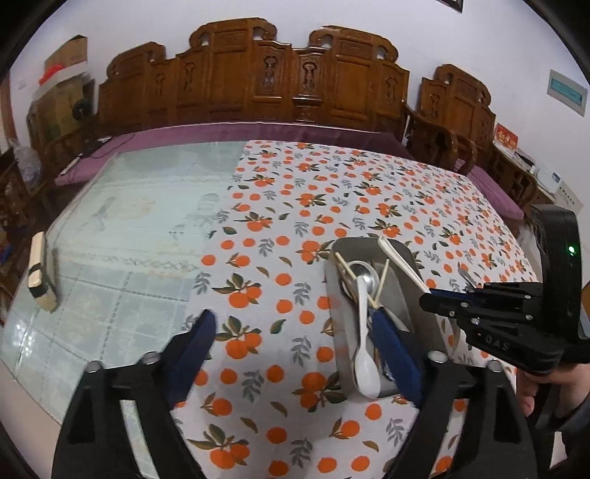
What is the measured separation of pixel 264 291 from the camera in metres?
0.302

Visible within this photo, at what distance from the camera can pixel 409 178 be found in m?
0.573

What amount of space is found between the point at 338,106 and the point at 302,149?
733 millimetres

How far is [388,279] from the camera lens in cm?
32.8

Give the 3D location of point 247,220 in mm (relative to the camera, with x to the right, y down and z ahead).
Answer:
(-83, -54, 392)

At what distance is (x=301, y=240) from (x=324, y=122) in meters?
1.058

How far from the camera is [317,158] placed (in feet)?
1.897

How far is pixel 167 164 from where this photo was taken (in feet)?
1.748

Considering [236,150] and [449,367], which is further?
[236,150]

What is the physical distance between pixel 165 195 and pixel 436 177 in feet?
2.581

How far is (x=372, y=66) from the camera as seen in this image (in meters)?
0.922

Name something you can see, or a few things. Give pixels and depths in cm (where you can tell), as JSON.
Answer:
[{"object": "tray", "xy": [339, 332], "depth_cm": 24.1}, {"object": "white spoon", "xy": [365, 354], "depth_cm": 24.0}, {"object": "small cream block", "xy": [39, 273]}]

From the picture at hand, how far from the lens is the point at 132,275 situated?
30.0cm

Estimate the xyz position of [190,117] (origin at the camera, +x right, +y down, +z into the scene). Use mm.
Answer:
(-624, -804, 1088)

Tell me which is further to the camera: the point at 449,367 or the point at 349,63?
the point at 349,63

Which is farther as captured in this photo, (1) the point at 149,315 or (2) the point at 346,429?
(1) the point at 149,315

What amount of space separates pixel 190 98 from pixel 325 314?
1399mm

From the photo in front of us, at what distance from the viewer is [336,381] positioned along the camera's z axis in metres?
0.228
